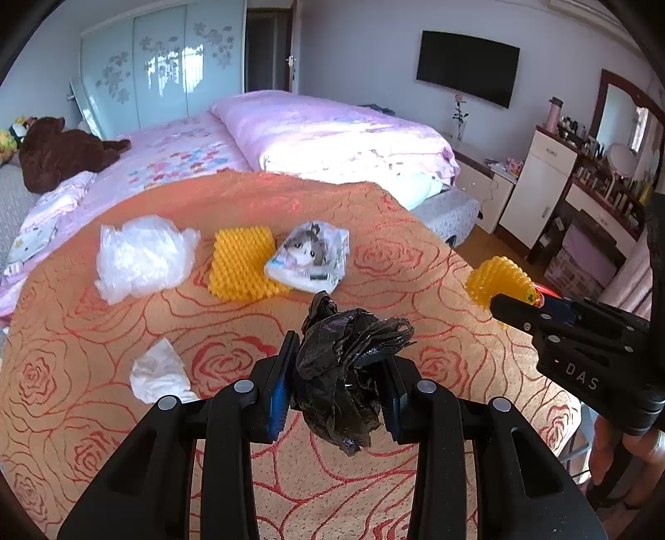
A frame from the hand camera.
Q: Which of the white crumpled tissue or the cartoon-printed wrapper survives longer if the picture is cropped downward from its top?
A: the white crumpled tissue
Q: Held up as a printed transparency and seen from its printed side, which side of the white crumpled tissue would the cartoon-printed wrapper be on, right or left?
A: right
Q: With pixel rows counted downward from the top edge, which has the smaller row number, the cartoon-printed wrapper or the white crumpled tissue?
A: the cartoon-printed wrapper
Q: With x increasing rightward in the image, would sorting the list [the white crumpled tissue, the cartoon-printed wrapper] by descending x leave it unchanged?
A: no
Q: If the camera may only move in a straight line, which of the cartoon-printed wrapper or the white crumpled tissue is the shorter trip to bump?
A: the white crumpled tissue
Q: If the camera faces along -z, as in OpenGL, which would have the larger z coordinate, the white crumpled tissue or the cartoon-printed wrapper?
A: the white crumpled tissue
